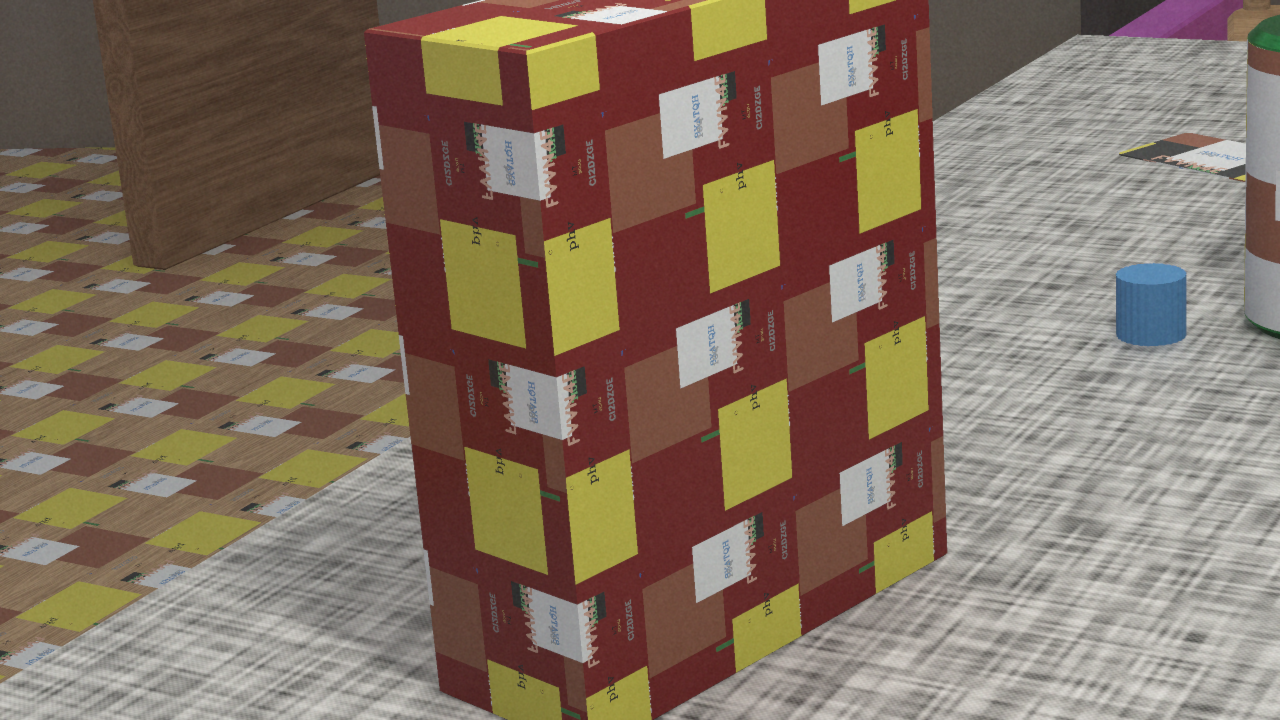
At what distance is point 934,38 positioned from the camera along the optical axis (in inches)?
151.84

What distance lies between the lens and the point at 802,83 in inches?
26.41

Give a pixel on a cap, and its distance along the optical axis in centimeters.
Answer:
(1151, 304), 93.3 centimeters

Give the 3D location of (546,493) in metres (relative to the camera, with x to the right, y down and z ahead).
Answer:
(-0.025, 0.036, 0.638)

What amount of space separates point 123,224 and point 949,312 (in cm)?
292.6

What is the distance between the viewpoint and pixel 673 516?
665 millimetres

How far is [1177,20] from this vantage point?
106.22 inches

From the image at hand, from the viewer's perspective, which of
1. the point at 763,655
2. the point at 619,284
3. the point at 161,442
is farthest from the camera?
the point at 161,442

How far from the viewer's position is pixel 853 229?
0.700m

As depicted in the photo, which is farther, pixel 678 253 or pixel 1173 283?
pixel 1173 283

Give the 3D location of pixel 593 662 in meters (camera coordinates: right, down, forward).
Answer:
(-0.013, 0.084, 0.652)

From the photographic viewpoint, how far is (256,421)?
285.2cm

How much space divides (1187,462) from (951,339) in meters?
0.160

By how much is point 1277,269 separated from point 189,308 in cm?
254.2

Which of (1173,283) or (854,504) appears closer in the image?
(854,504)

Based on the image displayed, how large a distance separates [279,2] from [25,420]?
0.987m

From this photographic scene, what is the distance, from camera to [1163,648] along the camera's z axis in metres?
0.694

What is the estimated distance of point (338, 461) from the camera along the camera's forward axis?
2.706 m
